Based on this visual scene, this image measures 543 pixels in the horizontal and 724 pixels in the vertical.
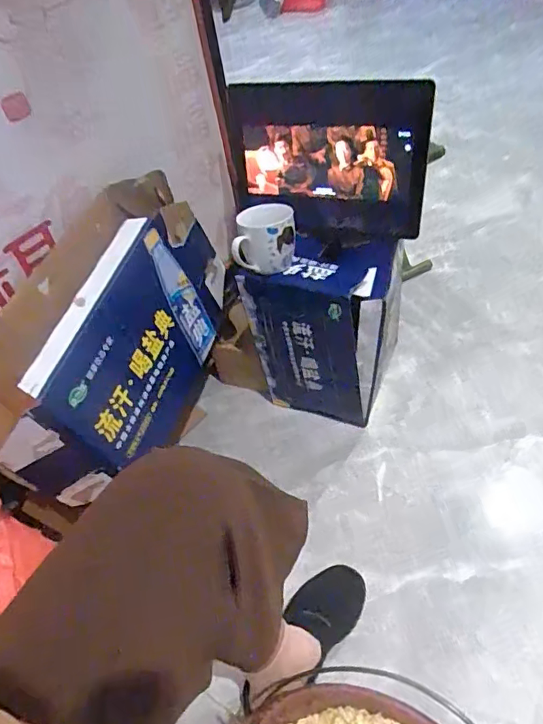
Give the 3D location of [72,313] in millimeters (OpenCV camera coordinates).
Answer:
(-259, -63, 669)

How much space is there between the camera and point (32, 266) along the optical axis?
72.9 centimetres

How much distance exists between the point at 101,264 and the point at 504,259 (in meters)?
1.008

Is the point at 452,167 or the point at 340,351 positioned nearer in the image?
the point at 340,351

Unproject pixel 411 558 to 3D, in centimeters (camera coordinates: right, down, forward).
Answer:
(21.6, 30.3, 78.4)

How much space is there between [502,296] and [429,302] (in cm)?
16.1

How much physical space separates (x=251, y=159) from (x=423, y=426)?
0.561 meters

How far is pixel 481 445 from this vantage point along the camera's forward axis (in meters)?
0.911

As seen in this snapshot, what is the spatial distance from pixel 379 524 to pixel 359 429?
0.605 feet

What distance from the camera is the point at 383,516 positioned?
2.756 ft

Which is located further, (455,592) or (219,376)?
(219,376)

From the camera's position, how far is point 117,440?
705mm

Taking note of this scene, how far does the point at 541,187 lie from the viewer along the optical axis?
1.579 metres

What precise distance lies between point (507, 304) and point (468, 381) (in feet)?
0.859

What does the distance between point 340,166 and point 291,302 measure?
224 mm

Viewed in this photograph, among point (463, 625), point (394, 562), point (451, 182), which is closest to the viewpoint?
point (463, 625)

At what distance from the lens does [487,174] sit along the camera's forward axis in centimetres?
164.9

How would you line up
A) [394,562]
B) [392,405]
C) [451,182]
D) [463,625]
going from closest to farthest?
[463,625]
[394,562]
[392,405]
[451,182]

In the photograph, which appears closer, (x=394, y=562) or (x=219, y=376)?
(x=394, y=562)

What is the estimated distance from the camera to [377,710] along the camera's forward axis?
1.758 ft

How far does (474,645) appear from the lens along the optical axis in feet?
2.265

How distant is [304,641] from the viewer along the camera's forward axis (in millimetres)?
639

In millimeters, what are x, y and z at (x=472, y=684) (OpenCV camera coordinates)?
(261, 419, 658)
